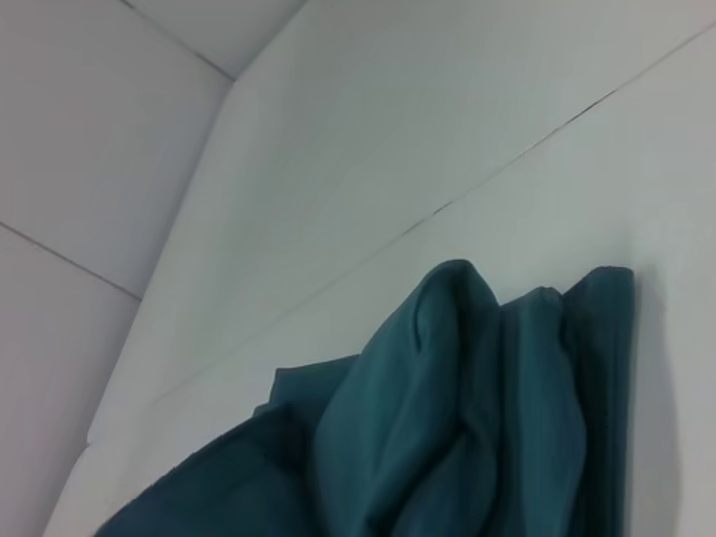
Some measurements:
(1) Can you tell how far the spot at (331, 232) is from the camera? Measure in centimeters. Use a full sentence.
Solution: From the lens, the spot at (331, 232) is about 66.0 cm away.
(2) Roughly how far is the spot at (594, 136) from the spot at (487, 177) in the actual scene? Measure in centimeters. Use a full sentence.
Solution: A string stretched from the spot at (594, 136) to the spot at (487, 177) would measure 8.3 cm.
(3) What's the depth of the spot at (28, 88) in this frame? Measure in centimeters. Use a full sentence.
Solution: Looking through the camera, the spot at (28, 88) is about 110.1 cm away.
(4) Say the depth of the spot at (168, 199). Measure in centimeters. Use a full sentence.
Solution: Along the camera's viewing axis, the spot at (168, 199) is 116.6 cm out.
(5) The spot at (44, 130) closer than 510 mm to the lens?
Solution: Nope
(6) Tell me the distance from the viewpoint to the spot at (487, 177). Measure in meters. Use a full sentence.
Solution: The range from the camera to the spot at (487, 177) is 0.500 m.
